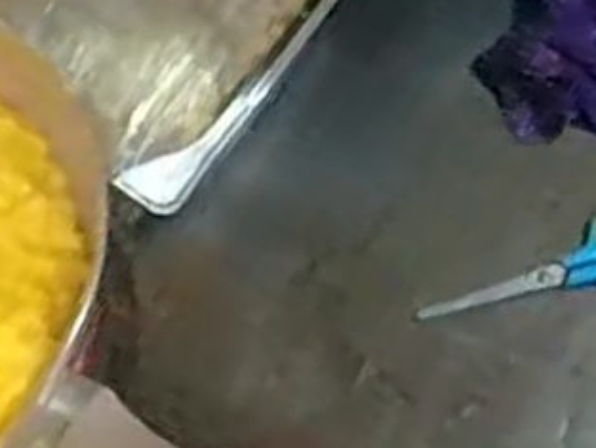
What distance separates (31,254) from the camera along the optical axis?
1.947 ft

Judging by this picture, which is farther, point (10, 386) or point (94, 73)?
point (94, 73)

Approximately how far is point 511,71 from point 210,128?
8.50 inches

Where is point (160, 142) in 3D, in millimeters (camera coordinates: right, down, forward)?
(-77, -46, 754)

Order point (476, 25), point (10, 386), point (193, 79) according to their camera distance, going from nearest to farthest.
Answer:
point (10, 386) < point (193, 79) < point (476, 25)

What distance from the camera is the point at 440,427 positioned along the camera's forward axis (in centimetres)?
77.0

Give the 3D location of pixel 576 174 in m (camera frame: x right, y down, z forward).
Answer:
(0.177, -0.031, 0.853)

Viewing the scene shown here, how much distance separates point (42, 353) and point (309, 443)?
0.238m

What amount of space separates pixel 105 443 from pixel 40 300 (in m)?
0.087

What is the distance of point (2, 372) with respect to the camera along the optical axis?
55.5cm

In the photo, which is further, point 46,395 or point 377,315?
point 377,315

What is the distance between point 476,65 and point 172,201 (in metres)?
0.245

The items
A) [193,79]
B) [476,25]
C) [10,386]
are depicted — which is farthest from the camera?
[476,25]

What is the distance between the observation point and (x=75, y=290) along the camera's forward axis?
23.35 inches

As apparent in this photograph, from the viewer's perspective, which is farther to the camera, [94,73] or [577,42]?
[577,42]

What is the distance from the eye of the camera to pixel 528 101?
86.6cm

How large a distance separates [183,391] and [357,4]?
0.924 ft

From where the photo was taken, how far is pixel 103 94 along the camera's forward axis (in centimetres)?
76.1

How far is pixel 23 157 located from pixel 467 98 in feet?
1.125

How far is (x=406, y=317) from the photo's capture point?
0.802 meters

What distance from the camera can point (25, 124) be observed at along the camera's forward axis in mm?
645

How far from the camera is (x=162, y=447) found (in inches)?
20.52

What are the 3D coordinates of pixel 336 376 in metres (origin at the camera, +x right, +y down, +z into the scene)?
(0.022, 0.089, 0.782)
